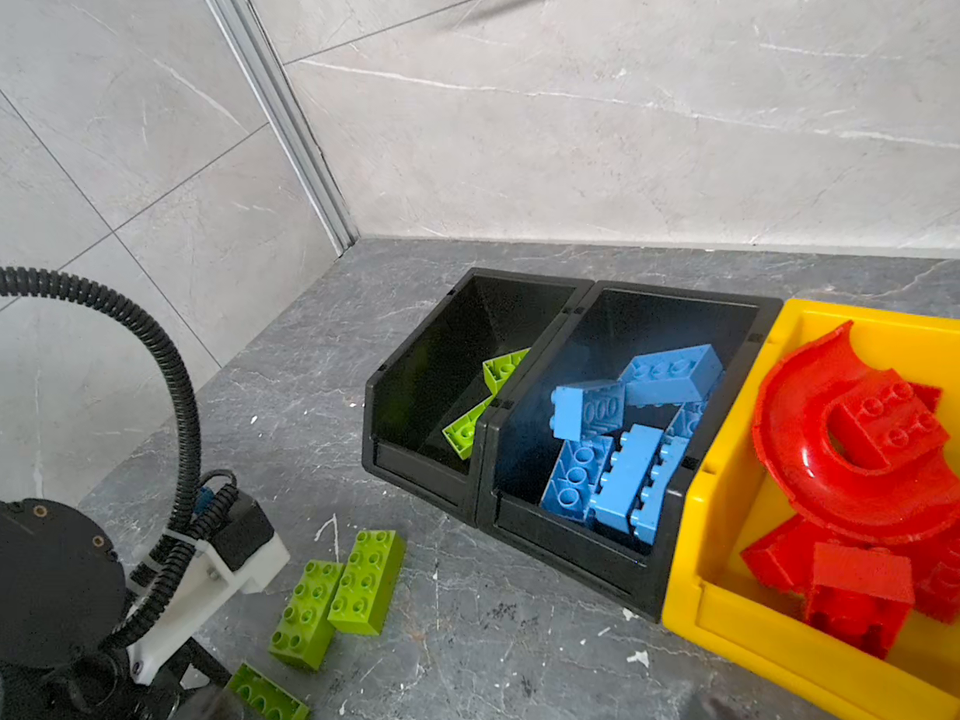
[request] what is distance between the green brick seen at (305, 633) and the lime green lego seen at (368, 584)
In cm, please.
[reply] 4.9 centimetres.
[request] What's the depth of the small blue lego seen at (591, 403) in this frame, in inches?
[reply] 13.1 inches.
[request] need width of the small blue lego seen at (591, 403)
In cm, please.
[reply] 3.5 centimetres.
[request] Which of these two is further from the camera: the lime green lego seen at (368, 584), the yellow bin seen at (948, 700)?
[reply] The lime green lego.
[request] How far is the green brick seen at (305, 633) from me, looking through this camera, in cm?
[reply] 34.1 centimetres.
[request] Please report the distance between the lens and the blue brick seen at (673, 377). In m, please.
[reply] 0.344 metres.
